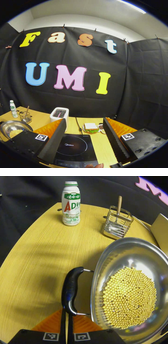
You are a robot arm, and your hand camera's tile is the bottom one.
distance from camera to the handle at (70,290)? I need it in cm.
Somewhere near 11.2 centimeters.
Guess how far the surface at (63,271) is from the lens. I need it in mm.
The camera is 184 millimeters from the surface at (63,271).
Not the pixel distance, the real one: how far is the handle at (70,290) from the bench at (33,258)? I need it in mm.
Just about 135 millimeters.
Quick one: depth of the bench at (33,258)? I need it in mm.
Around 186 millimeters.
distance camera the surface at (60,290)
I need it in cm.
I'd say 16.0 centimeters.
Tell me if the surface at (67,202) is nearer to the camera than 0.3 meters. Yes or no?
Yes.
